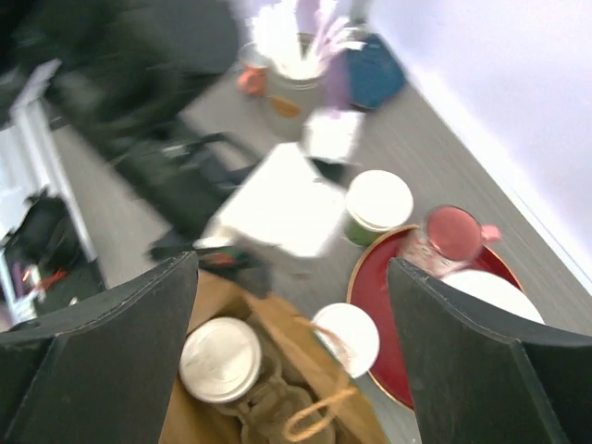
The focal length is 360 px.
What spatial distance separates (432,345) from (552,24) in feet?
2.147

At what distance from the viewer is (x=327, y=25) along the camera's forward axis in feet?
1.871

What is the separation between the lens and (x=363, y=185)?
1.710 ft

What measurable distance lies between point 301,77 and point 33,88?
0.440 metres

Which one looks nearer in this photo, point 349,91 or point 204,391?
point 204,391

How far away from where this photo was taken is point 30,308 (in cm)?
52.2

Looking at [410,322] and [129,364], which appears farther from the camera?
[410,322]

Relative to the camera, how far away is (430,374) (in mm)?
101

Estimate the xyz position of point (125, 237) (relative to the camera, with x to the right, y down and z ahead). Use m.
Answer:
(-0.278, 0.025, 0.581)

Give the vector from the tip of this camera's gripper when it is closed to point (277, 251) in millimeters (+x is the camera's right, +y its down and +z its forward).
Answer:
(-6, -5, 7)

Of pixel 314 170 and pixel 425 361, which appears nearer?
pixel 425 361

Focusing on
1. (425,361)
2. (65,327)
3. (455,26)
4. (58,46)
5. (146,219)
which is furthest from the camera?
(455,26)

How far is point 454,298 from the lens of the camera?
9.8 cm

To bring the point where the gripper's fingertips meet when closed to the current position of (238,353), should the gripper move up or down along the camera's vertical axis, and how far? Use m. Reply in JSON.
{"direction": "down", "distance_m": 0.125}

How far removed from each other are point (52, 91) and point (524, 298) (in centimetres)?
63.8

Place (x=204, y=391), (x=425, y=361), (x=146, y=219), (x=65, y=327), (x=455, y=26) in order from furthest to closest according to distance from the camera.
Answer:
(x=455, y=26) → (x=146, y=219) → (x=204, y=391) → (x=425, y=361) → (x=65, y=327)

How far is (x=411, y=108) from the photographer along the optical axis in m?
0.761

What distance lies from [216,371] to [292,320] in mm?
132

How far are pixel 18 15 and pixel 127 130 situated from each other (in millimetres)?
63

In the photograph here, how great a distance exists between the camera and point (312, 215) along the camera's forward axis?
0.153 meters

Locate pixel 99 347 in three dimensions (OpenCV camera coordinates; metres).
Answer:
(-0.042, 0.027, 0.077)

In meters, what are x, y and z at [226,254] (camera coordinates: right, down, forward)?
(-0.037, 0.018, 0.191)

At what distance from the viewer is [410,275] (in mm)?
120

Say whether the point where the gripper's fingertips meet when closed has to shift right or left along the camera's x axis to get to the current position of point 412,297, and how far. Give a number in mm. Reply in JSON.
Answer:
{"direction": "right", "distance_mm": 40}

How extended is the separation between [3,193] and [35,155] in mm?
81

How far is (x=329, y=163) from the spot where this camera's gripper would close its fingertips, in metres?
0.051

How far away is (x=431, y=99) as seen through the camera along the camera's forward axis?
78.0 cm
